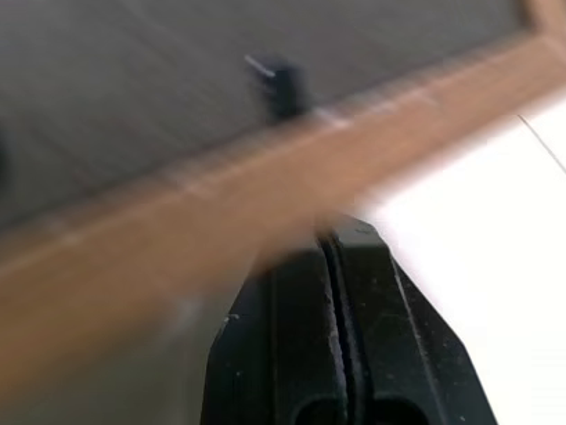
Is the separation between the surface at (x=310, y=159) and the camera under 100 millimetres? Answer in JSON.
=> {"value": true}
Roughly how far is the surface at (x=366, y=352) from the surface at (x=396, y=283) in the actual scene (mm)? Answer in JSON.
=> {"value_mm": 14}
What's the distance from my viewpoint to the surface at (x=227, y=330) (mm)? Answer in JSON.
=> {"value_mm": 66}
Compute the depth of the surface at (x=208, y=78) in camera coordinates. Measure in mm. Answer in JSON.
=> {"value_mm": 72}
From the camera, how far is the surface at (x=396, y=283) (mm)? Answer in JSON.
=> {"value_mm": 74}
Say the depth of the surface at (x=86, y=172). Measure in mm. Answer in JSON.
=> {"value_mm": 66}
Next, the distance between the surface at (x=208, y=78) and the surface at (x=227, y=330). Measure in mm. Answer in JSON.
=> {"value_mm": 33}
